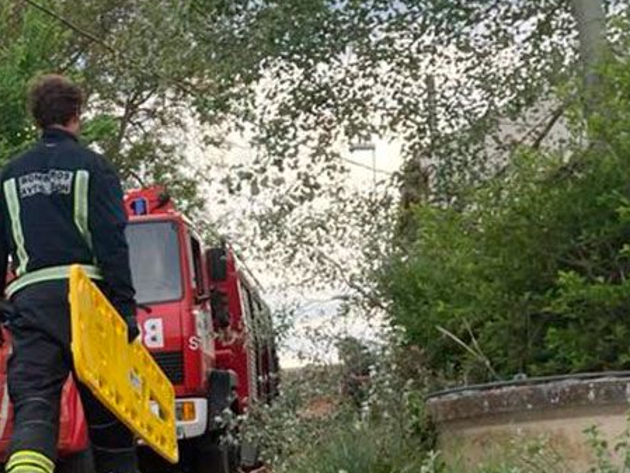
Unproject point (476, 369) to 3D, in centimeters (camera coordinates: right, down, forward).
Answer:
(95, 79, 1052)

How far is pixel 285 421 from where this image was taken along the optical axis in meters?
10.2

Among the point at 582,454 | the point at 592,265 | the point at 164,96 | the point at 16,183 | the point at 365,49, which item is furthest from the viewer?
the point at 164,96

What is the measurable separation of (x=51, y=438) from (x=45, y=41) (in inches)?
839

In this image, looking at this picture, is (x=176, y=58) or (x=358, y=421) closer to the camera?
(x=358, y=421)

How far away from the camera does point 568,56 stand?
17.1m

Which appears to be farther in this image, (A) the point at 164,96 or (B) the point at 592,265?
(A) the point at 164,96

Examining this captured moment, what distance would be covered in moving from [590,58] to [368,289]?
4.74 m

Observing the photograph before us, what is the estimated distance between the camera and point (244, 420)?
10.8 m

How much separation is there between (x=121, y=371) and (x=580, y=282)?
3424mm

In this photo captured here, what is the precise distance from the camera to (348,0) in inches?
669

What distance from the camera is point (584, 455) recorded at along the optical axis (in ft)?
29.0

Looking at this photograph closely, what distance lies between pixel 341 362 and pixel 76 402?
6.53ft

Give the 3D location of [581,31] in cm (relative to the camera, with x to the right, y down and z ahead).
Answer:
(242, -186, 1640)

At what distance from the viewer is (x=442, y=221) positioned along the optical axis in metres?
10.9

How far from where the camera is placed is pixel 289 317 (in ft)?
38.3

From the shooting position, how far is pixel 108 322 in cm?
739

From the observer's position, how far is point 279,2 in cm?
1679

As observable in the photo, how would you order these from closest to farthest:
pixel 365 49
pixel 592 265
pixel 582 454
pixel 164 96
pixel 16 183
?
pixel 16 183 < pixel 582 454 < pixel 592 265 < pixel 365 49 < pixel 164 96

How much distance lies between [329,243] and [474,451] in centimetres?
614

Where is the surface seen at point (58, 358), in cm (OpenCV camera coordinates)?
(-105, 50, 721)

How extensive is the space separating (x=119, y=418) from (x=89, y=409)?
14 centimetres

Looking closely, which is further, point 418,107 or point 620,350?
point 418,107
